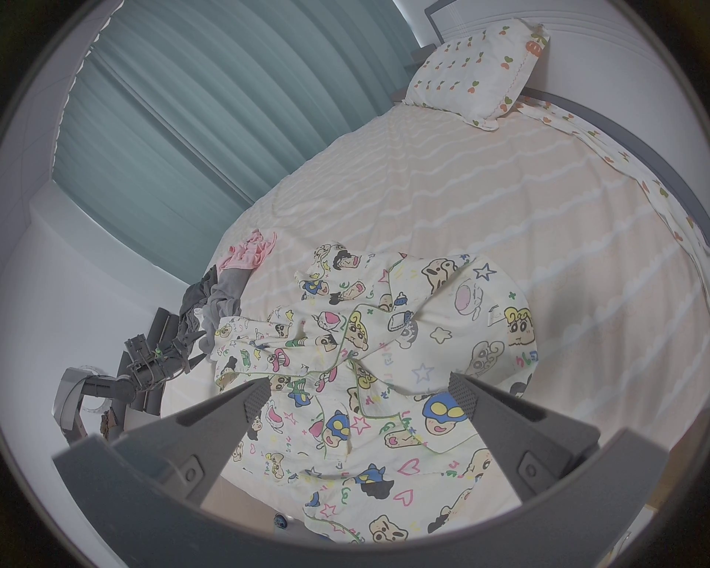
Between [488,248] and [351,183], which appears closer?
[488,248]

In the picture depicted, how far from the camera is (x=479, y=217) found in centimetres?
24.6

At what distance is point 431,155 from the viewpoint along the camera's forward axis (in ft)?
1.25

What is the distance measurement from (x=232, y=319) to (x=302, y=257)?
27.6cm

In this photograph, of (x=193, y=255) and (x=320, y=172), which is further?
(x=193, y=255)

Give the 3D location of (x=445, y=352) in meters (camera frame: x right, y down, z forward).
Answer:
(0.095, 0.071, 0.182)

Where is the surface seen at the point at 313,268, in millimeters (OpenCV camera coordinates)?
(-86, -32, 392)

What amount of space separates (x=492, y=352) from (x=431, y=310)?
3.23 inches

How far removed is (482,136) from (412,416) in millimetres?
564

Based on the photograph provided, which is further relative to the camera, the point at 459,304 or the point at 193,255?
the point at 193,255

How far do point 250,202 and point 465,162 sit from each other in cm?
160.1

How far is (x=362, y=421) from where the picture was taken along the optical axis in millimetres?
199

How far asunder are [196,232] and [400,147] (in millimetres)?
1997

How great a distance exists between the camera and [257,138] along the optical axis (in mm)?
1032

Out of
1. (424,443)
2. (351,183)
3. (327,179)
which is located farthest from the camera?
(327,179)

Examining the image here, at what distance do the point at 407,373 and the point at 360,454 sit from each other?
0.11m

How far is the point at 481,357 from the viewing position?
165 millimetres

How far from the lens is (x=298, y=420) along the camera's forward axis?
9.20 inches

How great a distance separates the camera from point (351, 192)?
0.49 metres

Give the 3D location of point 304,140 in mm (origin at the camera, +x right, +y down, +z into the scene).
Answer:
(-347, -989, 1113)

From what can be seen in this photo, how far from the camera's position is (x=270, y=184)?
4.313ft

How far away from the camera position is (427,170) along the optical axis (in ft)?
1.18

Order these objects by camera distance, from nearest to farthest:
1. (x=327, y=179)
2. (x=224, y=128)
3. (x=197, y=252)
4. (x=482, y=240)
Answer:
(x=482, y=240) < (x=327, y=179) < (x=224, y=128) < (x=197, y=252)
